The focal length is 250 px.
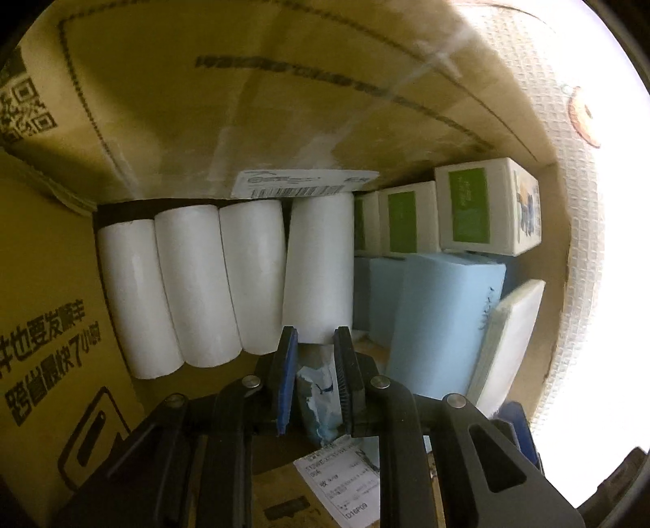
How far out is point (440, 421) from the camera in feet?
0.211

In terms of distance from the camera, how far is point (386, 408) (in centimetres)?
6.7

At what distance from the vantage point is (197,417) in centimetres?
6.6

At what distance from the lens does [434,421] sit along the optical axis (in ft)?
0.218

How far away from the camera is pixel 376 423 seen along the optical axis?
2.62 inches

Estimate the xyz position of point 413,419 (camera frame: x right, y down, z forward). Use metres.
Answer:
(0.027, 0.044, 0.061)

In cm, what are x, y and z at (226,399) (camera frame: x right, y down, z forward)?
(-3.1, 4.3, 7.0)

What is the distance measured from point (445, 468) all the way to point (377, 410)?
0.031 metres

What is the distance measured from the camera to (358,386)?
0.262ft

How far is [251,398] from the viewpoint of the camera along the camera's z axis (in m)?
0.074

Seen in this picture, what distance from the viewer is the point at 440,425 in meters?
0.063

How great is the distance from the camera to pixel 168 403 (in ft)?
0.211

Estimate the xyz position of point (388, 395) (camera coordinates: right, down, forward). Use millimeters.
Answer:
(22, 41, 73)
